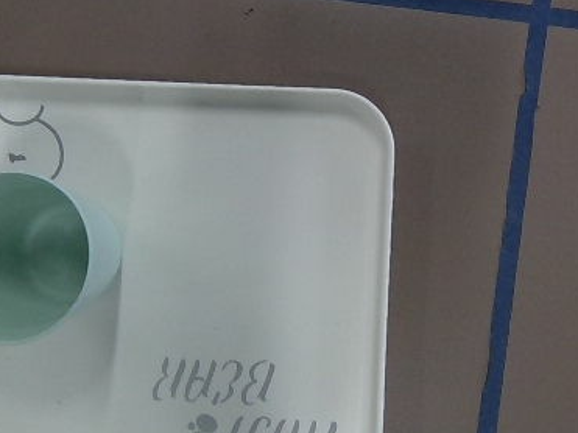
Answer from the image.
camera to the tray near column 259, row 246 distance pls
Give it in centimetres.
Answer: 39.6 cm
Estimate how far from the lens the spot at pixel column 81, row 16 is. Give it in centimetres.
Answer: 40.3 cm
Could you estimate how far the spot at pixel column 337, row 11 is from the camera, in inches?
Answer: 15.6 in
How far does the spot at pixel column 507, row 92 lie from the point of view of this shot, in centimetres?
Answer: 39.3 cm
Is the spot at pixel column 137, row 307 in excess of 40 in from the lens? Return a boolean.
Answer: False
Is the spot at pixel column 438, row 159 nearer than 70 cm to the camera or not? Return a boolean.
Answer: True
